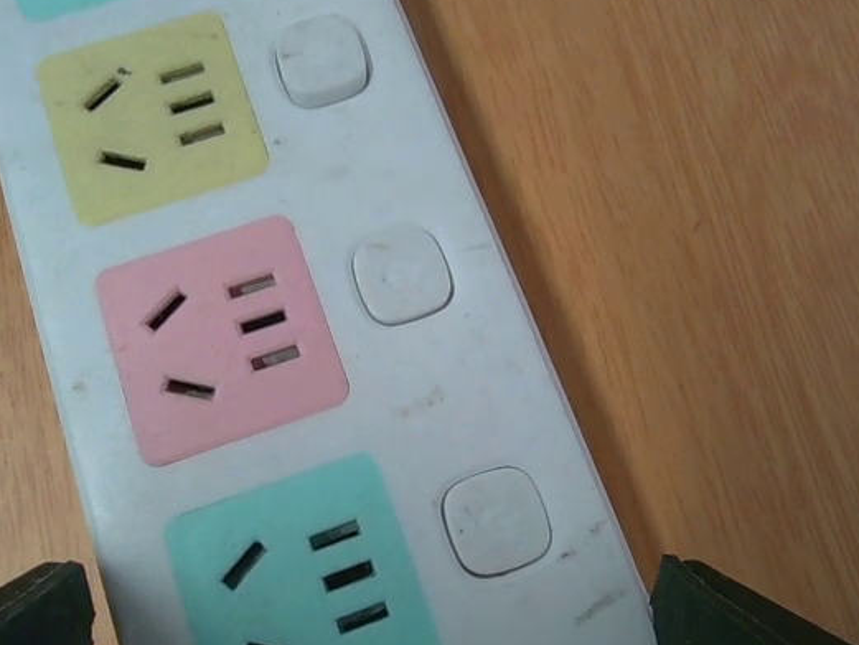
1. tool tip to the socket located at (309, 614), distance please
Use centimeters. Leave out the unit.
1
